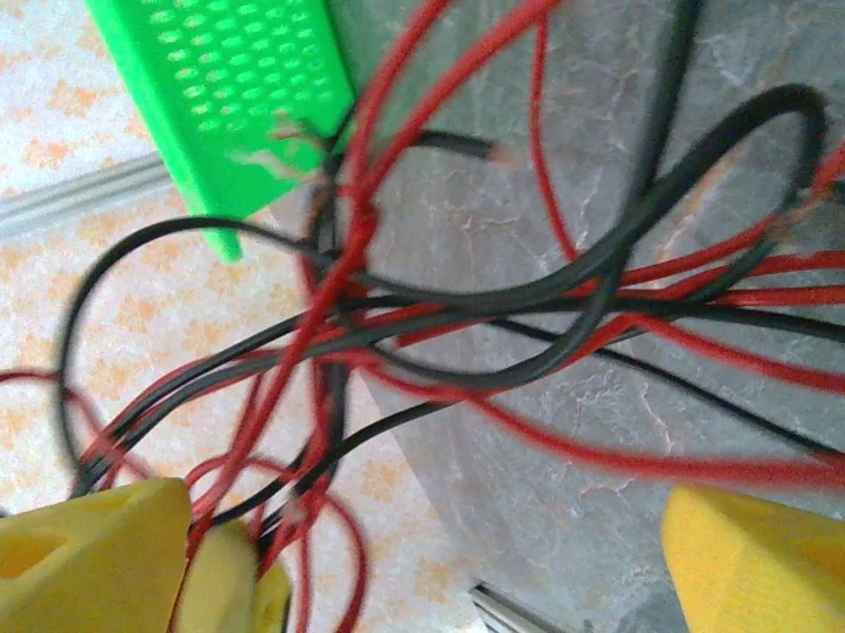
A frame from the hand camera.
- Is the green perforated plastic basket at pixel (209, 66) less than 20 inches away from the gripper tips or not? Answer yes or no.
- Yes
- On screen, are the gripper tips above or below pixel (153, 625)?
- Above
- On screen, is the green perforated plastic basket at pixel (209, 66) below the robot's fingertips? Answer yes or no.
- No
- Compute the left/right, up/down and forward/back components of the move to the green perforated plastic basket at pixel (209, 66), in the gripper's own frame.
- Left: 3.7 inches, up: 2.8 inches, forward: 6.9 inches
